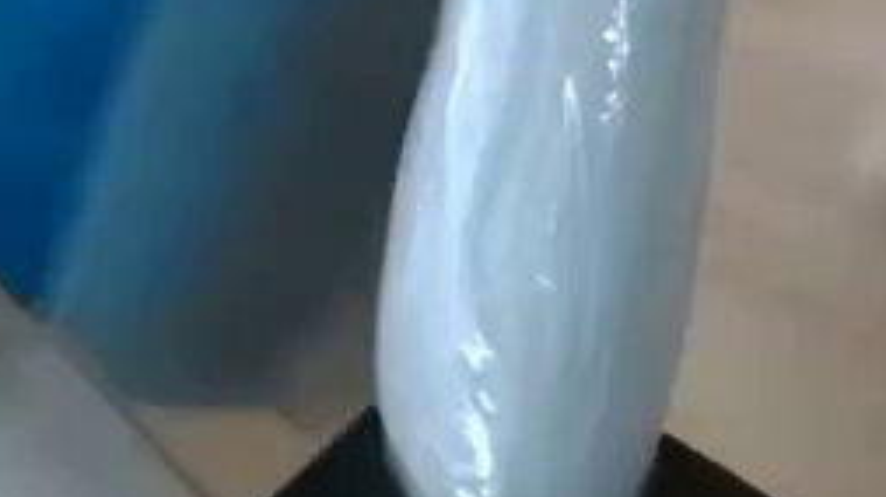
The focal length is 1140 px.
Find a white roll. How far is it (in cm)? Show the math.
Position in the image: (565, 113)
Edges: (395, 200), (693, 244)
Size in the image = √((693 − 395)² + (244 − 200)²) = 301 px
Actual size ≈ 2.3 cm
Depth = focal length × actual size ÷ size in the image = 1140 × 2.3 ÷ 301 = 8.7 cm
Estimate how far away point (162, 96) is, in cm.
17.9
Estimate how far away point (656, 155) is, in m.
0.08
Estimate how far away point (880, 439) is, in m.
0.17
